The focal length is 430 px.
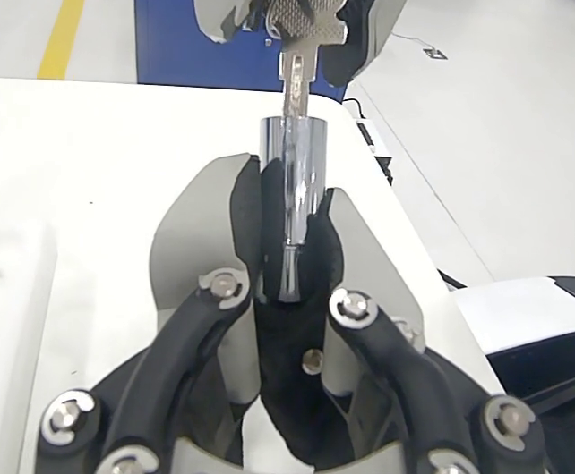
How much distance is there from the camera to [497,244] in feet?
4.926

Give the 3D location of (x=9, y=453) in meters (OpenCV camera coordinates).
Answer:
(-0.165, 0.129, 0.259)

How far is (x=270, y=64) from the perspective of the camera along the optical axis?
3.857ft

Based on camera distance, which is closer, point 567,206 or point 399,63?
point 567,206

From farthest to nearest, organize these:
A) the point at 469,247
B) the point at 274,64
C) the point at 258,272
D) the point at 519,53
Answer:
the point at 519,53 → the point at 469,247 → the point at 274,64 → the point at 258,272

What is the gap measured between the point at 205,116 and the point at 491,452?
1.793 ft

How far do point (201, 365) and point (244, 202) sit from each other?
43mm

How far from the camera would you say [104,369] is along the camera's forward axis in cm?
32.0

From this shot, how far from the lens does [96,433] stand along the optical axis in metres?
0.072

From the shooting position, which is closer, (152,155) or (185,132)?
(152,155)

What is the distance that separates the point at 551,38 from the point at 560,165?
1914mm

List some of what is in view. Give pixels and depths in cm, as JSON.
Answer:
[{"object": "chrome cylinder lock", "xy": [293, 184], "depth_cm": 11.3}, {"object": "silver key", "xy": [307, 9], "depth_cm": 11.1}]

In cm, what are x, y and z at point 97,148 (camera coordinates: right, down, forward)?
(-21.6, -10.0, 47.8)

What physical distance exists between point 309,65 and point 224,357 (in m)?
0.082

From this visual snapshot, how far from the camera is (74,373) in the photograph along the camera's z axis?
1.033 ft

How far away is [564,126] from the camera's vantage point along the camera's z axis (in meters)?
2.206

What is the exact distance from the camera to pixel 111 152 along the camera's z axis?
0.479m

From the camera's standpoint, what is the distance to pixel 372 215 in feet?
1.605
